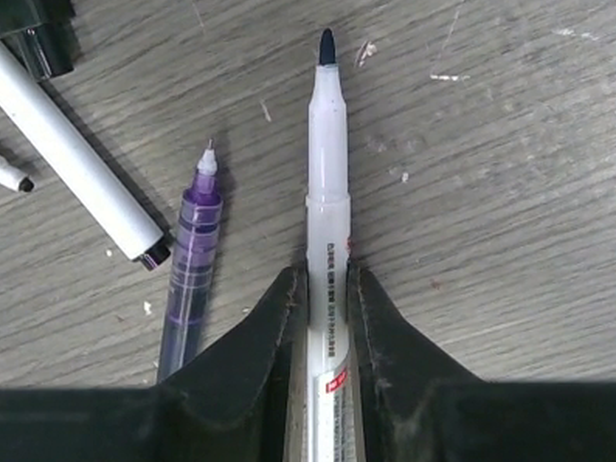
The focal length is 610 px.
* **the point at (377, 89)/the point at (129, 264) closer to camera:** point at (377, 89)
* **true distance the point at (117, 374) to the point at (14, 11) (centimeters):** 9.8
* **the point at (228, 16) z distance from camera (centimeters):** 12.7
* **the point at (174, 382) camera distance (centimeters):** 8.2
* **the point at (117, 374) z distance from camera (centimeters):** 17.2
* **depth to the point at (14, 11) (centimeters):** 12.1
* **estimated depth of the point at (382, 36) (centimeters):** 12.5
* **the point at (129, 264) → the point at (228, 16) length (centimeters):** 6.7
